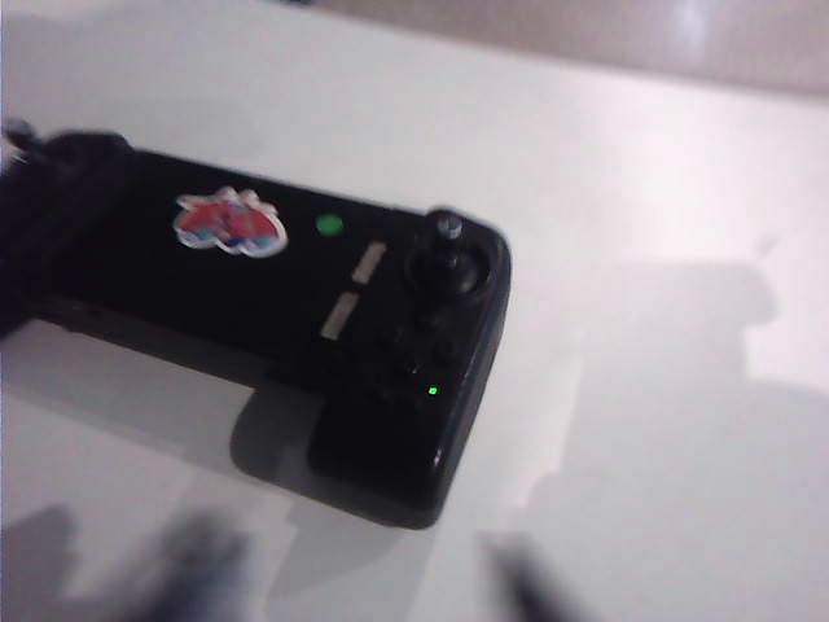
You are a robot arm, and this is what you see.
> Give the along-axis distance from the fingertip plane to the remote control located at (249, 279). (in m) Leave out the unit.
0.120
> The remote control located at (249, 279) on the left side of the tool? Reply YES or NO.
YES.
